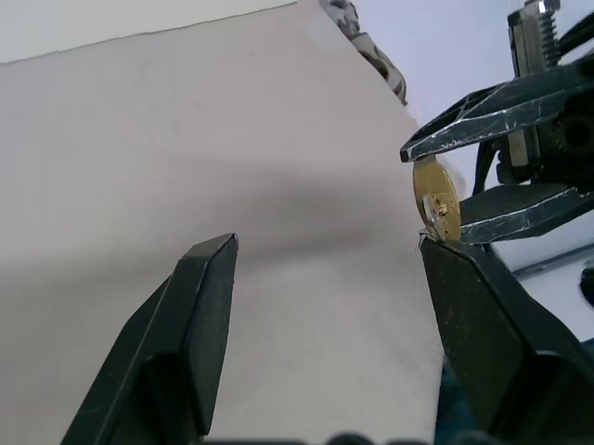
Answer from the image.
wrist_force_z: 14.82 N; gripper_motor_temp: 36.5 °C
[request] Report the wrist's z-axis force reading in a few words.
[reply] 14.82 N
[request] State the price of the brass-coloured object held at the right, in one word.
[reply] Unknown
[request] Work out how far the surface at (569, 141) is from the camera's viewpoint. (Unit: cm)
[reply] ~11.9 cm
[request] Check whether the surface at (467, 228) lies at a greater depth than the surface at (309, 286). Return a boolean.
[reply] false
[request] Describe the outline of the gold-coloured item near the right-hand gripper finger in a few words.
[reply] Rounded, like a disc
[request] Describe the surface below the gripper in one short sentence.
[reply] It is a plain, pale, flat surface.
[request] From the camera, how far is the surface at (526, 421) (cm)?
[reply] ~6.4 cm
